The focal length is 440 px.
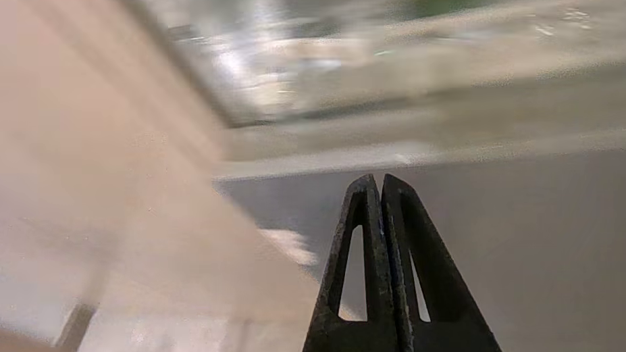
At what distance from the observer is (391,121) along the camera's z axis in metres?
0.371

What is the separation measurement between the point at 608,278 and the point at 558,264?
67 millimetres

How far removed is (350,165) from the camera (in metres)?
0.362

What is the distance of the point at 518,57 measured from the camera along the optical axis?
1.063ft

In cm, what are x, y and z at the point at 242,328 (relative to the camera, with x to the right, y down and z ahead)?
(-20.1, 44.1, 125.3)

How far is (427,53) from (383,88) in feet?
0.154

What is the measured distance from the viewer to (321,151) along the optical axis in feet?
1.254

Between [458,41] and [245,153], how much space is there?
0.211 metres

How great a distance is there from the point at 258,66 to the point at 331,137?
88mm

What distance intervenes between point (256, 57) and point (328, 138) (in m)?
0.092

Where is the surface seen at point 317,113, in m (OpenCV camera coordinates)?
(0.005, -0.057, 0.406)

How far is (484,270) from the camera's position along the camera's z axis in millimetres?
486

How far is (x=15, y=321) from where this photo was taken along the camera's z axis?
4.294 ft

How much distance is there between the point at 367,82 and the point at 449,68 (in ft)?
0.225

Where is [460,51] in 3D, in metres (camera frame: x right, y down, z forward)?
(0.115, -0.096, 0.335)

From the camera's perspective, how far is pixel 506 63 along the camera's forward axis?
1.079 feet

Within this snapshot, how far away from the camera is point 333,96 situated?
1.280 ft

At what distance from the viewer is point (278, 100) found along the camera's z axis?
0.407m
